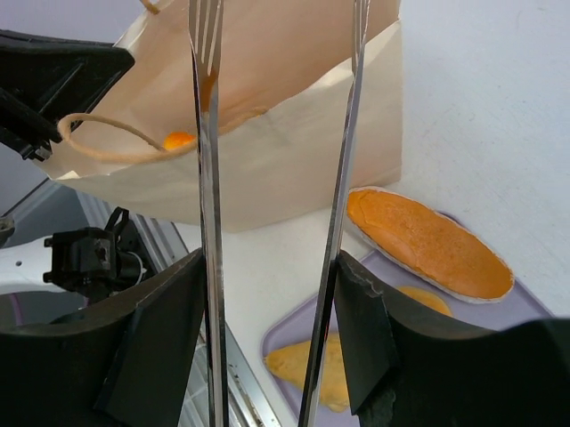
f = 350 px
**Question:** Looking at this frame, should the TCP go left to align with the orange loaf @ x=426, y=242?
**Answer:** Nope

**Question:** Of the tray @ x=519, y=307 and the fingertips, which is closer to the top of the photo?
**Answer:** The fingertips are nearer the top of the photo than the tray @ x=519, y=307.

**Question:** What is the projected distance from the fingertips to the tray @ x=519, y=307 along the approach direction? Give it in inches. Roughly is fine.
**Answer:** The approach depth from the fingertips to the tray @ x=519, y=307 is about 3 in.

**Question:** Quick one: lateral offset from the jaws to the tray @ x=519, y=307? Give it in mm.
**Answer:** The lateral move that lines the hand up with the tray @ x=519, y=307 is 270 mm right.

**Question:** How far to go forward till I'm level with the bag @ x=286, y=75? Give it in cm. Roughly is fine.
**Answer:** Along where the gripper points, the separation between its tips and the bag @ x=286, y=75 is 28 cm.

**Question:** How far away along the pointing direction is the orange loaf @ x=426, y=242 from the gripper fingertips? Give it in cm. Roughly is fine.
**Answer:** Moving straight along its axis, the tool tip reaches the level of the orange loaf @ x=426, y=242 after 15 cm.

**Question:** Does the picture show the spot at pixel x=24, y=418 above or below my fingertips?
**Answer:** The spot at pixel x=24, y=418 appears below the fingertips in the picture.

